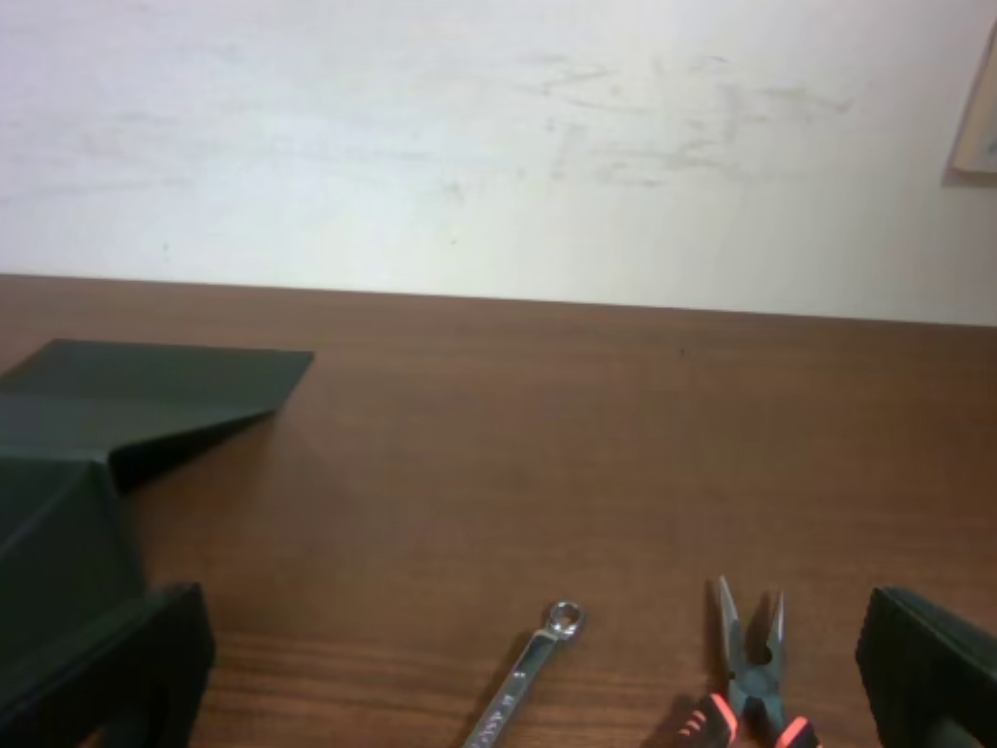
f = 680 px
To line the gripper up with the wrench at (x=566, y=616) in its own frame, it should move 1.4 centimeters right and 16.1 centimeters down.
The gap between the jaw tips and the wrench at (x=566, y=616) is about 23.0 centimeters.
